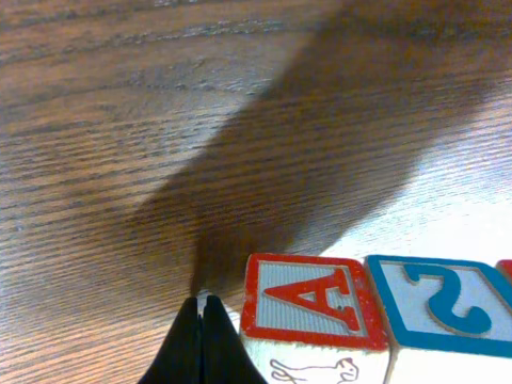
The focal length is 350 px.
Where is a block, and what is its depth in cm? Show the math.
Pixel: (310, 334)
Edges: (241, 317), (381, 321)
Span in pixels = sqrt((381 - 241)^2 + (321 - 317)^2) = 140 px
Actual span ≈ 3.0 cm
Distance from the camera = focal length * actual span / span in pixels = 350 * 3.0 / 140 = 7.5 cm
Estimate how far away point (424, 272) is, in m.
0.084
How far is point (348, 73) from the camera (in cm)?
7.9
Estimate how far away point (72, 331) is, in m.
0.091
